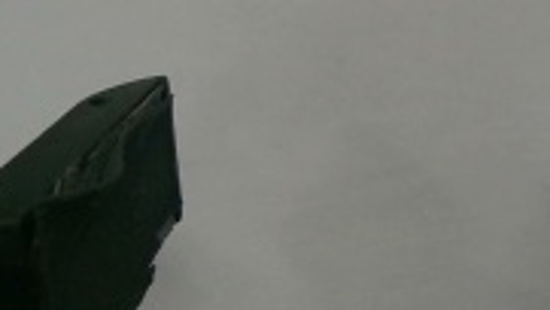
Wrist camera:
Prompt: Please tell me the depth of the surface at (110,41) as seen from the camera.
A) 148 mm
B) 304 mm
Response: A

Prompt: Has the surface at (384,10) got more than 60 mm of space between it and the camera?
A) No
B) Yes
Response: B

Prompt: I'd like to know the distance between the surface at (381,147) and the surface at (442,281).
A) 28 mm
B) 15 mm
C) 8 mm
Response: A

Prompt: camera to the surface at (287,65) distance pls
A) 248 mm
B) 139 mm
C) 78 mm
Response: B

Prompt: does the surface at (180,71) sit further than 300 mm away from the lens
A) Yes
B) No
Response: B

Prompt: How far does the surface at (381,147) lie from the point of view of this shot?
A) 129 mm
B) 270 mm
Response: A

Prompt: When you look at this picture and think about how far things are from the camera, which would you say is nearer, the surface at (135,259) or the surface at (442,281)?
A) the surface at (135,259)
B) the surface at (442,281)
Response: A

